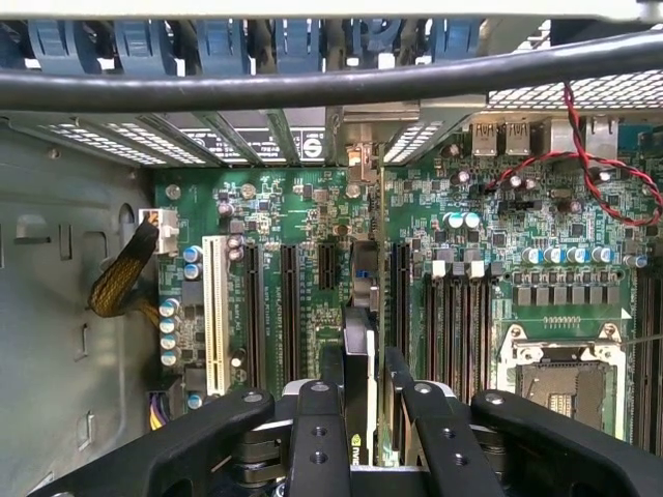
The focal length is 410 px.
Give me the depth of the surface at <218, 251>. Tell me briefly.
Around 8.6 in.
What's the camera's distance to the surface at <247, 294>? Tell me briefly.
Estimated at 8.9 in.
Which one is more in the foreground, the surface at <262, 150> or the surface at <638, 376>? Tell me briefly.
The surface at <262, 150> is closest.
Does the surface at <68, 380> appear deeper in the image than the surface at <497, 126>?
No
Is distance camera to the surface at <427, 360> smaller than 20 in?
Yes
